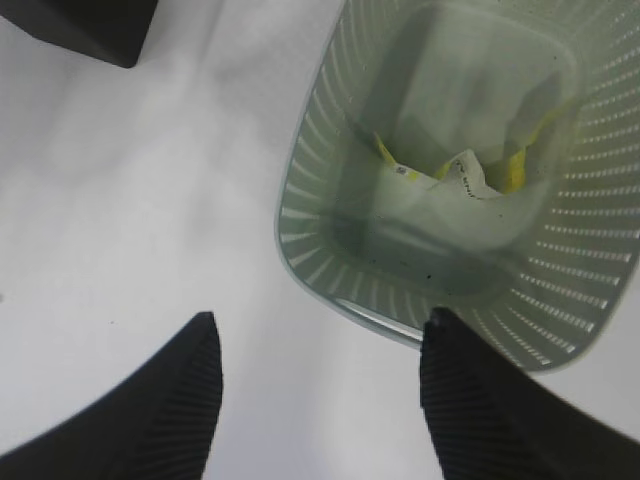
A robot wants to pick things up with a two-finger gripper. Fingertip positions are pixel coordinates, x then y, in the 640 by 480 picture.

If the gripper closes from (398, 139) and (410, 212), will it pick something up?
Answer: Yes

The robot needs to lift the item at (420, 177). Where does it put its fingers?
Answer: [[412, 205], [417, 152]]

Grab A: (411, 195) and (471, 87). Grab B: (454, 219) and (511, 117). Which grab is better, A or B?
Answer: B

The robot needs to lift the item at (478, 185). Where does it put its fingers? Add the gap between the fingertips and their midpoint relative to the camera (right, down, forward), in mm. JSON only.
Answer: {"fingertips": [[457, 225], [513, 114]], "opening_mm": 72, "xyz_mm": [95, -29, 286]}

